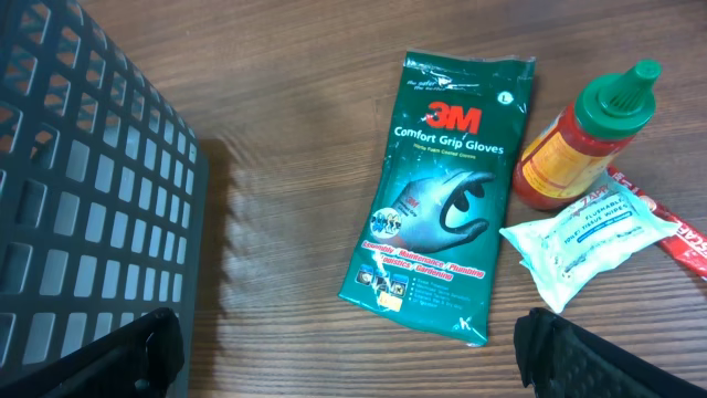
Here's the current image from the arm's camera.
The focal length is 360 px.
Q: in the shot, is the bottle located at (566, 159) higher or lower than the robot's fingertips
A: higher
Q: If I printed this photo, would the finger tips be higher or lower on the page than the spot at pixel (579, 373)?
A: higher
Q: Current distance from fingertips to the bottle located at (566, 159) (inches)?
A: 9.3 inches
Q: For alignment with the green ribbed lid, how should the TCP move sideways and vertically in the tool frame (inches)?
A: right 6.1 inches, up 1.2 inches
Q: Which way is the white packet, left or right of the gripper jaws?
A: right
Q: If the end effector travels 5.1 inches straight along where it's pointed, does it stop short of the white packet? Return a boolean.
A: true
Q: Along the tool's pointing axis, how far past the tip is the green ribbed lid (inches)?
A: 5.7 inches
